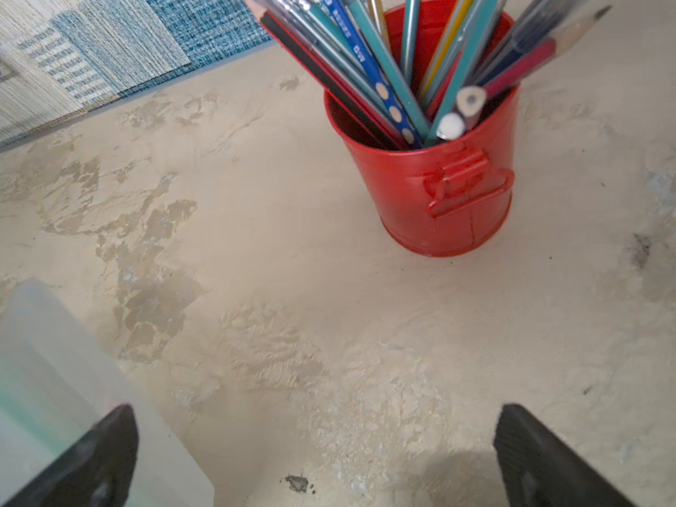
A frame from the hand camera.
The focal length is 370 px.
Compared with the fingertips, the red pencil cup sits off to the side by 5.6 cm right.
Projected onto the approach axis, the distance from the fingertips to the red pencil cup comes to 10.1 cm.
